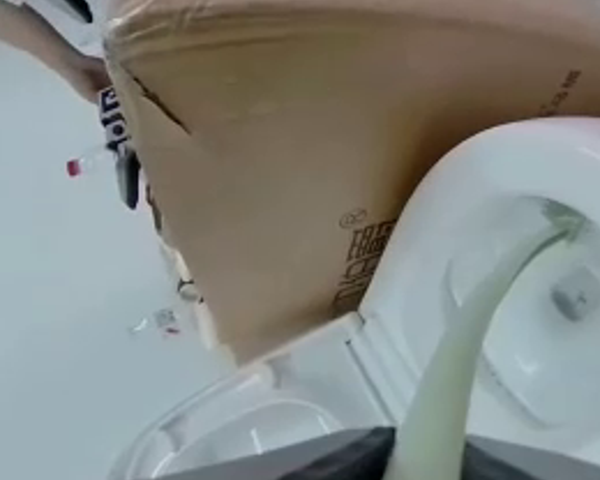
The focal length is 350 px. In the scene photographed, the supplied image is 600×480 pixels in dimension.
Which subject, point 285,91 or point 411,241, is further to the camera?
point 411,241

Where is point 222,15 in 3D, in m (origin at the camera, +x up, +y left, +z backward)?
(0.132, 0.052, -0.198)

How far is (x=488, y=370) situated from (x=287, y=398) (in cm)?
31.5

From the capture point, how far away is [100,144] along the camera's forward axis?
124.9cm

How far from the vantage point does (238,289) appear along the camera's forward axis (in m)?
0.468

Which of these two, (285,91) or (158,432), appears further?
(158,432)

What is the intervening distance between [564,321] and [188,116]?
56.8 centimetres

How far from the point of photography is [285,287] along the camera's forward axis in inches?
19.75

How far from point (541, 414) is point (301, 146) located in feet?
1.500

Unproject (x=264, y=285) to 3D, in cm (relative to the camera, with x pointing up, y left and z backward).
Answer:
(-5.9, 4.9, -47.7)

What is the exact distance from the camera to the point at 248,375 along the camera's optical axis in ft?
1.819

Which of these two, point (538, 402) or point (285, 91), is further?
point (538, 402)

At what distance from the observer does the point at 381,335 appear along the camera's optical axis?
0.506 m

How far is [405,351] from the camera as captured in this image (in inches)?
18.57

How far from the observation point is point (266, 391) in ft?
1.766

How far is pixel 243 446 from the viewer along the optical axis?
21.49 inches

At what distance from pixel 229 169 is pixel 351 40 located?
136 millimetres
